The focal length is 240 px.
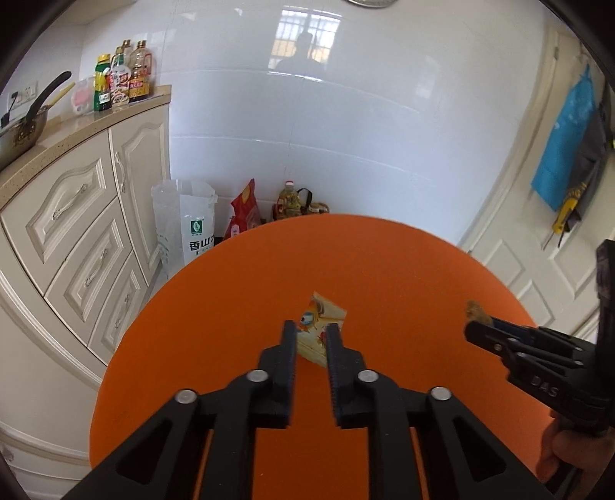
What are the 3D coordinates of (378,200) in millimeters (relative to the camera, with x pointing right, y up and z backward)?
(337, 307, -1081)

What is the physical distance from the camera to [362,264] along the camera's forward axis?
19.7 cm

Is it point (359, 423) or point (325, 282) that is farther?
point (325, 282)

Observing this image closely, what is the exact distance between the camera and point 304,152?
89.0cm

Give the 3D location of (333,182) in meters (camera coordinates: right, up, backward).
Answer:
(0.113, 0.361, -1.007)

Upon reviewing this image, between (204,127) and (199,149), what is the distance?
9.7cm

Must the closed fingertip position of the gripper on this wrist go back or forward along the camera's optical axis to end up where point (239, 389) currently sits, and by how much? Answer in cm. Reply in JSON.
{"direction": "back", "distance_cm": 6.0}

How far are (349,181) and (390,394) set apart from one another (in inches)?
40.79

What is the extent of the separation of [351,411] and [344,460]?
75mm

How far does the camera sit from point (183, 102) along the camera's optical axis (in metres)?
0.668

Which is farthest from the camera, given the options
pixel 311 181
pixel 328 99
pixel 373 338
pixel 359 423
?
pixel 311 181

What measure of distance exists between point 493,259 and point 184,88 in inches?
63.73

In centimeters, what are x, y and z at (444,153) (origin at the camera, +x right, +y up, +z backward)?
(61.0, 49.5, -85.0)

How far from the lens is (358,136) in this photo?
83.2cm

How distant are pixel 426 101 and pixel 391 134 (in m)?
0.213

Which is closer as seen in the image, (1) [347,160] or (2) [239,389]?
(2) [239,389]

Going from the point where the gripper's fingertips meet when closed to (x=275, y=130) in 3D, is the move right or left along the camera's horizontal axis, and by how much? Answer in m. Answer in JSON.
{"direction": "left", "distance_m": 0.128}

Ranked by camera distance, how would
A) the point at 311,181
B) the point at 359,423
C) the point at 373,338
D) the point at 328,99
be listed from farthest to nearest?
the point at 311,181, the point at 328,99, the point at 373,338, the point at 359,423

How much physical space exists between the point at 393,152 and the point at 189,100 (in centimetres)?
85.9

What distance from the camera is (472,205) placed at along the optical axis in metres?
1.055

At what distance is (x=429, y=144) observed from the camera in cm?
82.7

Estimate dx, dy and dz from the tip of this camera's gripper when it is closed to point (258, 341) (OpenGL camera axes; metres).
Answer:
(-0.031, -0.014, -0.012)

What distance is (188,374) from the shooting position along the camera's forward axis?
12.5cm

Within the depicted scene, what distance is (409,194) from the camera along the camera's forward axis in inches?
41.10

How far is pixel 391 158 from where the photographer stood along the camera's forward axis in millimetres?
901

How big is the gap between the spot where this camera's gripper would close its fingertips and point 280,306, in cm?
3.6

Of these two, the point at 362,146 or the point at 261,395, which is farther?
the point at 362,146
